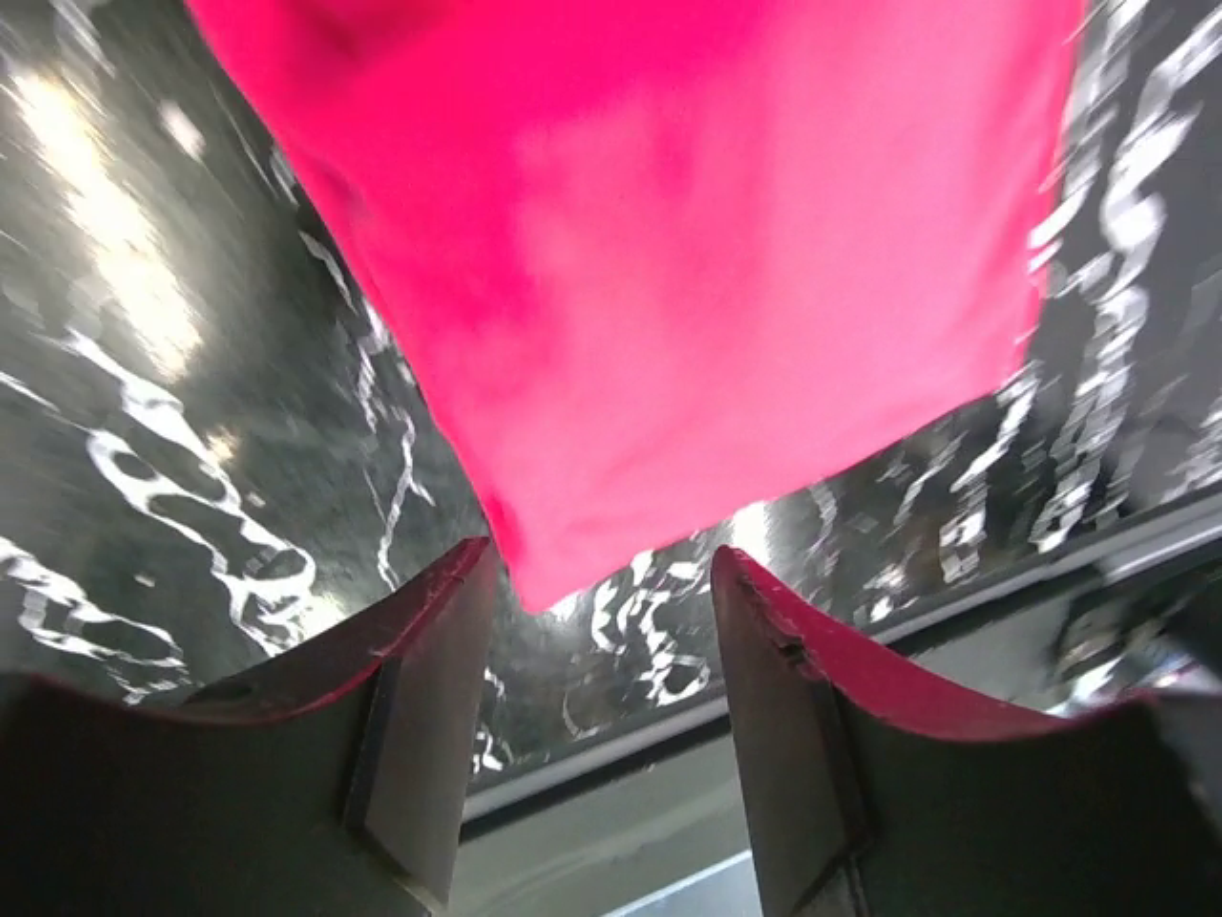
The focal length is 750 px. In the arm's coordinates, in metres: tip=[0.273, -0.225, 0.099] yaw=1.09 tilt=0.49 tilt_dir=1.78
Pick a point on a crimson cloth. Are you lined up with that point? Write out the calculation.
Crimson cloth: at (680, 249)
Where the gripper would land: (521, 427)
Offset right in the picture ≈ 0.041 m
Offset up in the picture ≈ 0.044 m
Picture right, in the arm's axes = (cos(yaw), sin(yaw)) = (cos(1.09), sin(1.09)) = (0.462, 0.887)
Picture up, in the arm's axes = (-sin(yaw), cos(yaw)) = (-0.887, 0.462)
Move = offset right · picture right + offset up · picture up = 0.041 · (0.462, 0.887) + 0.044 · (-0.887, 0.462) = (-0.020, 0.057) m
New position = tip + move = (0.273, -0.225) + (-0.020, 0.057) = (0.253, -0.168) m
Length of the move = √((-0.020)² + 0.057²) = 0.060 m
Lined up (within 0.02 m)? 0.060 ≥ 0.02, so no
